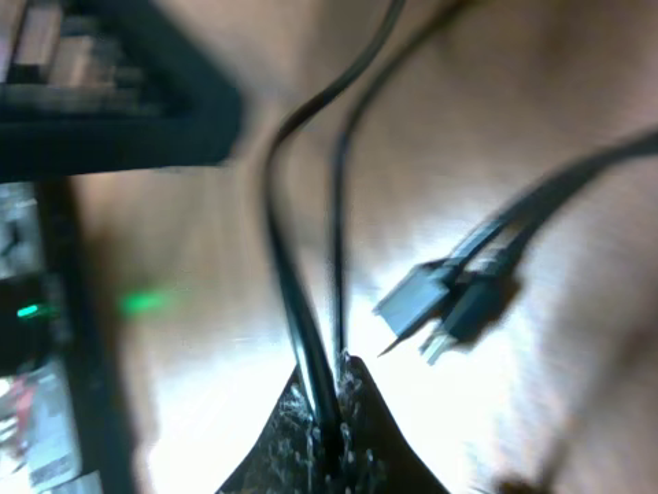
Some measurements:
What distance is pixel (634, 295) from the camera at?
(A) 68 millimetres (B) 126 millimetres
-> B
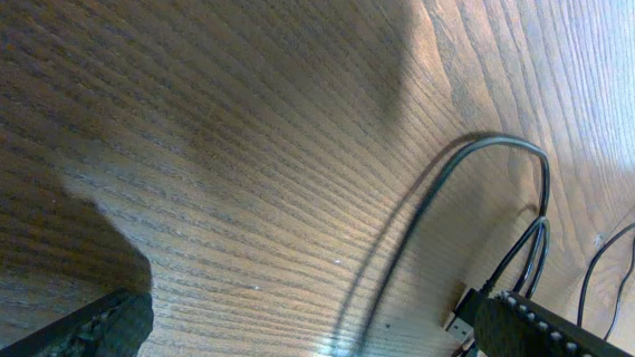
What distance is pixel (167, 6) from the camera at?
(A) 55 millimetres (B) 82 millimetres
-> B
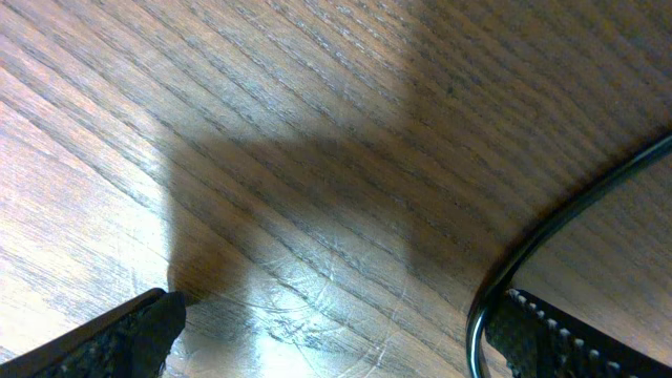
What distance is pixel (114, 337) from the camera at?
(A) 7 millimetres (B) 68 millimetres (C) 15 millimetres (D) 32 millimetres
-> B
